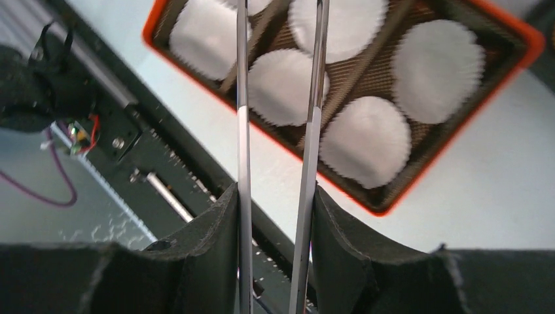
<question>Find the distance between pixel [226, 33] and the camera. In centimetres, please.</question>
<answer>Maybe 32.0 cm.</answer>
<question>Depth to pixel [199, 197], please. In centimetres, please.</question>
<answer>Pixel [199, 197] sits about 38.5 cm away.</answer>
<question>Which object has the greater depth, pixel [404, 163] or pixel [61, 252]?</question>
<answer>It would be pixel [404, 163].</answer>
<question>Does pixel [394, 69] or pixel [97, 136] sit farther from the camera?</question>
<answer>Pixel [97, 136] is the more distant one.</answer>
